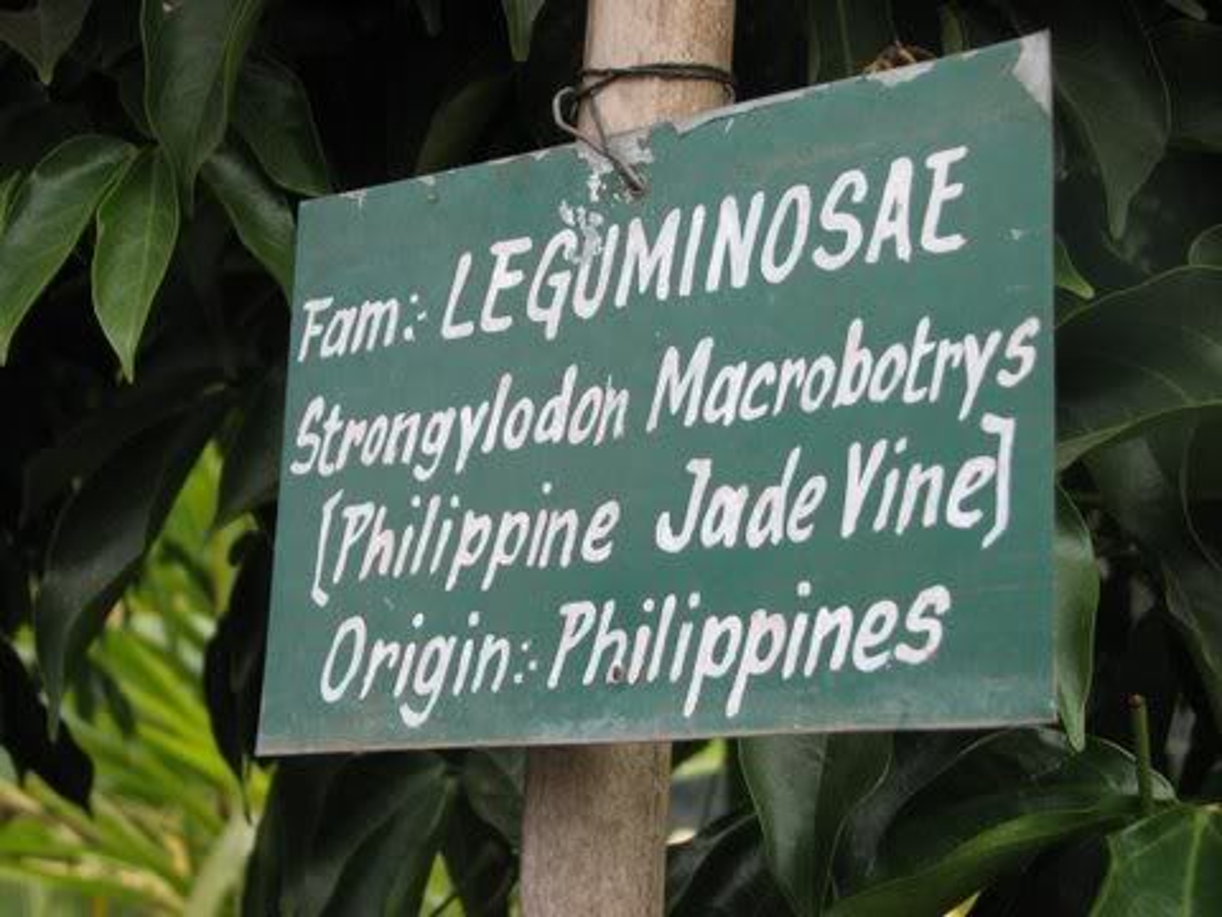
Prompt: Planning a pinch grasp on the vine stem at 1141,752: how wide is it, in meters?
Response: 0.006 meters.

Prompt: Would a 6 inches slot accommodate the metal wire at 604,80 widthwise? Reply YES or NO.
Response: YES.

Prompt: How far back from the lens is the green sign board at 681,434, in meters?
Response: 1.116 meters.

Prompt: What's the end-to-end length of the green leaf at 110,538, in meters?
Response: 0.156 meters.

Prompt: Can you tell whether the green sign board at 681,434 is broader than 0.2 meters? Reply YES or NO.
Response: YES.

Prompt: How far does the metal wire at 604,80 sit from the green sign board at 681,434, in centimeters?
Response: 17.5 centimeters.

